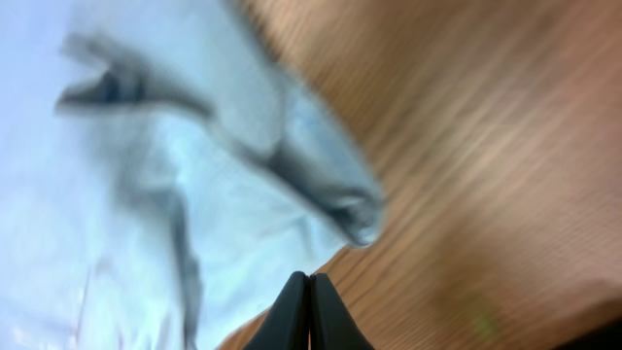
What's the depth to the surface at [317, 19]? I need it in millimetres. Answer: Roughly 133 millimetres from the viewpoint.
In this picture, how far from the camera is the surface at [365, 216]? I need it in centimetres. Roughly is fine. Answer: Roughly 18 centimetres from the viewpoint.
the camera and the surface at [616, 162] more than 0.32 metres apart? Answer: No.
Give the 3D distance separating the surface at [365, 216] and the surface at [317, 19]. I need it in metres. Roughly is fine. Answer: About 0.11 metres apart.
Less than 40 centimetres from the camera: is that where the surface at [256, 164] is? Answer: Yes.
